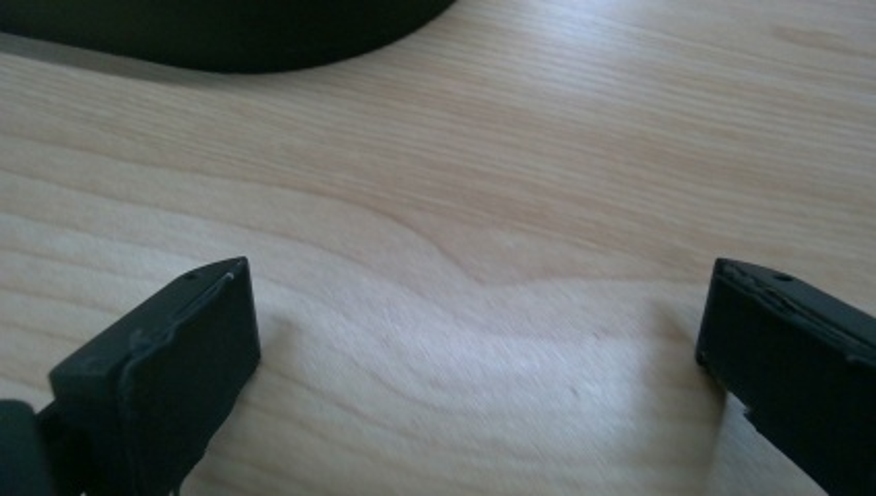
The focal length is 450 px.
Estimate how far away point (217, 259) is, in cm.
10.7
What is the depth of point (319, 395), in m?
0.093
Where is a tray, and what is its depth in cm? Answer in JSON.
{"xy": [226, 32], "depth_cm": 12.0}
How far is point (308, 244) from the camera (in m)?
0.108
